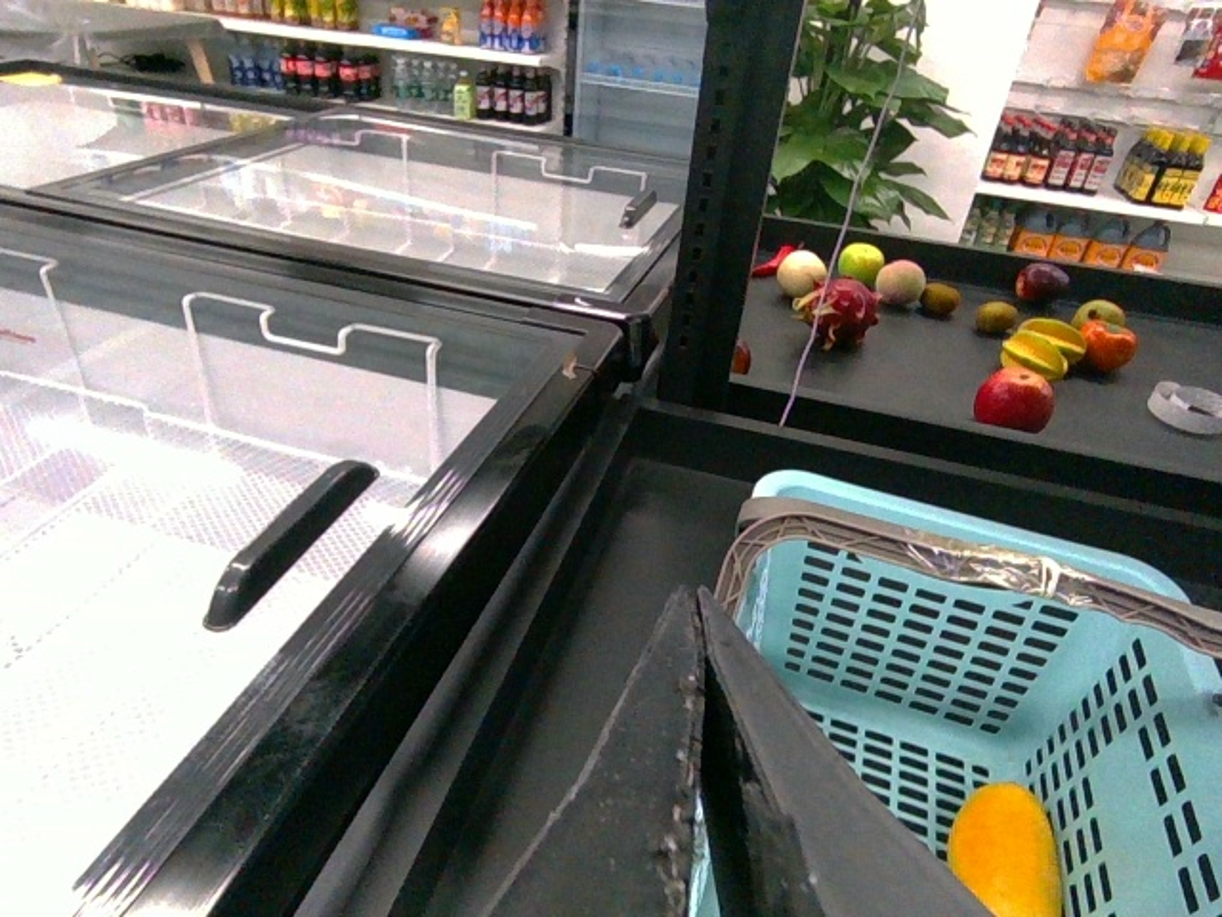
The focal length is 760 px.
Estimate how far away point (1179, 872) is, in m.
0.40
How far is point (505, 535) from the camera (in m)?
0.60
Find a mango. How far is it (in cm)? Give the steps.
Location: (1007, 856)
Edge pixels: (948, 849), (1058, 849)
Apparent size = 1058 − 948 = 110 px
Physical size ≈ 6.8 cm
Depth = focal length × physical size ÷ apparent size = 760 × 6.8 ÷ 110 = 47.0 cm
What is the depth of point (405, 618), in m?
0.47
